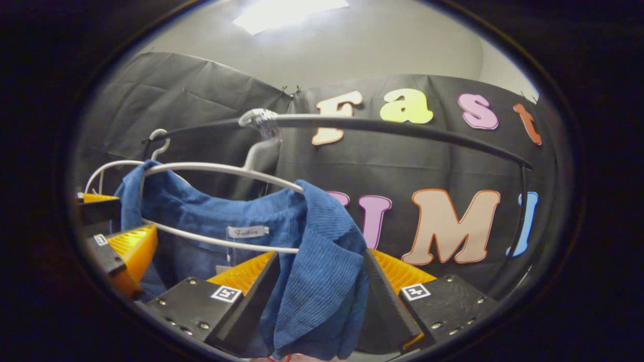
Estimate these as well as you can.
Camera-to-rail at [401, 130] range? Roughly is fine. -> 6 inches
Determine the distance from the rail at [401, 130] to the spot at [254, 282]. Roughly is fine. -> 8 inches
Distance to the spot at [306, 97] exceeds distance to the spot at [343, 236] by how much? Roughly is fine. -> 30 inches
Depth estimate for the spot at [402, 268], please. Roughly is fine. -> 4 inches
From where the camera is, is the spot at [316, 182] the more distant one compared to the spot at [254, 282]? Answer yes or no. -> Yes
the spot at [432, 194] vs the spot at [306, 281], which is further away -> The spot at [432, 194]
